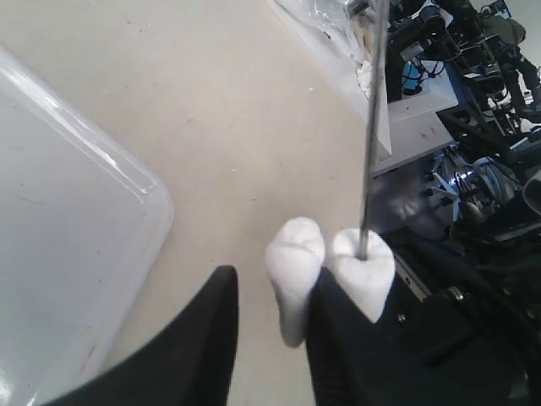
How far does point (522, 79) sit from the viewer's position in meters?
1.853

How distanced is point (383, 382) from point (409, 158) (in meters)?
1.648

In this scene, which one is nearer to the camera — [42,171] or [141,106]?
[42,171]

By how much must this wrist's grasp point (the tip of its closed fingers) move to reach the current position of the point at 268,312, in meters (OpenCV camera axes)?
(-0.003, 0.072, 0.217)

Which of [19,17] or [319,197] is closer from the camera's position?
[19,17]

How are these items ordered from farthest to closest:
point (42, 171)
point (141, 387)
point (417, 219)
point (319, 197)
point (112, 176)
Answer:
point (417, 219)
point (319, 197)
point (112, 176)
point (42, 171)
point (141, 387)

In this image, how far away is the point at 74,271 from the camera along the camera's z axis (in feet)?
0.756

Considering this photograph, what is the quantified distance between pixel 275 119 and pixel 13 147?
313mm

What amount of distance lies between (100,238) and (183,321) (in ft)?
0.610

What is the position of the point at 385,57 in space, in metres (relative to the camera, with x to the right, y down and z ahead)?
(0.358, -0.388, 1.288)

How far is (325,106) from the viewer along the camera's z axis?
0.659 meters

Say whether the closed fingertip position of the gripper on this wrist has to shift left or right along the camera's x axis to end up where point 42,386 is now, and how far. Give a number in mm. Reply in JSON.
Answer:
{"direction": "left", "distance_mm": 106}

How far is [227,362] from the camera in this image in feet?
0.331

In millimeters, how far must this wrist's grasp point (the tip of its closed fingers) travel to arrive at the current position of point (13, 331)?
147

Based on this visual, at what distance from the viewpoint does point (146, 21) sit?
1.294 feet

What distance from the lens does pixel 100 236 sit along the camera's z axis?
25.2 cm

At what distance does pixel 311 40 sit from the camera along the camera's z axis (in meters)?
0.727

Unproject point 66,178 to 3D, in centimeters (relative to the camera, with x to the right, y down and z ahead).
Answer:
(-12.2, -0.3, 25.2)

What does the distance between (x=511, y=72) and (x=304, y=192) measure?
177.7 centimetres

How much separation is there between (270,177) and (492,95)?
122.8 cm

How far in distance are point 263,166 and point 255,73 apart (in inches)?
5.85

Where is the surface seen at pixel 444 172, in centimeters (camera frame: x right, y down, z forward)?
(159.3, -10.1, 381.8)

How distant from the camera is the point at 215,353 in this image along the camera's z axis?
0.270 feet

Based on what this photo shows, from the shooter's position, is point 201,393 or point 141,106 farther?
point 141,106

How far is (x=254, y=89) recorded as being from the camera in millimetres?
500

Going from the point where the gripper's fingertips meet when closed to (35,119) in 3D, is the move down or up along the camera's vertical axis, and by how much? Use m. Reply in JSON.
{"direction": "up", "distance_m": 0.071}

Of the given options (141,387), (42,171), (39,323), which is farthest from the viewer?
(42,171)
